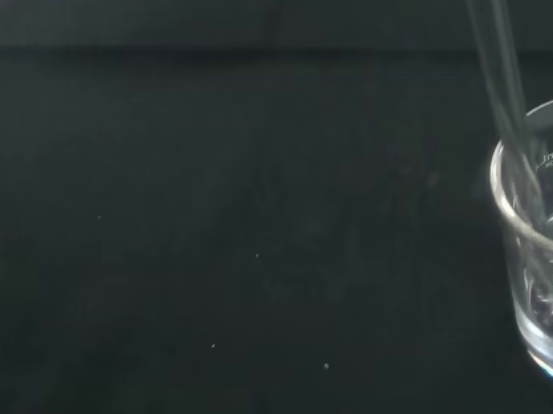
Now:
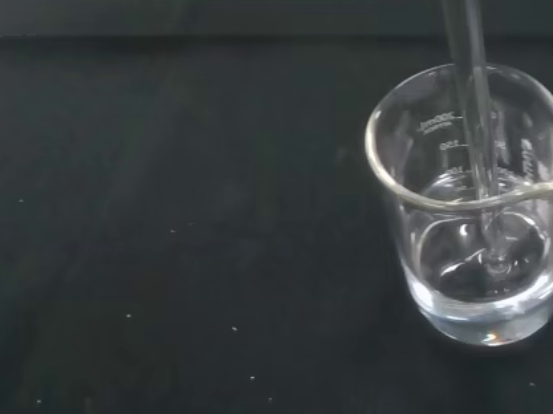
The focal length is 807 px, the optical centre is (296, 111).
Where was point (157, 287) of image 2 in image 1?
[242, 315]
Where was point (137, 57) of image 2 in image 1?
[214, 68]
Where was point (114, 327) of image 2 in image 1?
[198, 356]
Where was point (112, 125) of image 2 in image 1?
[189, 139]
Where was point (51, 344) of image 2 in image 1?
[132, 371]
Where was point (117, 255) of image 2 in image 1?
[199, 278]
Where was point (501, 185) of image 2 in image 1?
out of view
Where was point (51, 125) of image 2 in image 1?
[127, 137]
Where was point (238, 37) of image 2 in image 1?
[319, 50]
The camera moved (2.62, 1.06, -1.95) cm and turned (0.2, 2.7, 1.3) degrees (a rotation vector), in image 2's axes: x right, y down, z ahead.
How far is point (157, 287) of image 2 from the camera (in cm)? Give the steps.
Same point in image 1: (242, 315)
Lens distortion: small
With the camera's turn undone = (242, 315) rotated by (-0.2, -2.7, -1.3) degrees = (208, 320)
Parallax in x = 208 − 157 = 51 px
Pixels from centre = 208 − 296 = -88 px
Depth = (focal length × move right − pixels from centre × move ahead) / parallax = (807 × 2.62 − (-88) × (-1.95)) / 51 = (2114.34 − 171.6) / 51 = 1942.74 / 51 = 38.1 cm
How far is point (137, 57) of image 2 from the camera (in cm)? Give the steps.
Same point in image 1: (214, 68)
Lens distortion: small
With the camera's turn undone = (214, 68) rotated by (-0.2, -2.7, -1.3) degrees = (174, 73)
Parallax in x = 174 − 137 = 37 px
Pixels from centre = 174 − 296 = -122 px
Depth = (focal length × move right − pixels from centre × move ahead) / parallax = (807 × 2.62 − (-122) × (-1.95)) / 37 = (2114.34 − 237.9) / 37 = 1876.44 / 37 = 50.7 cm
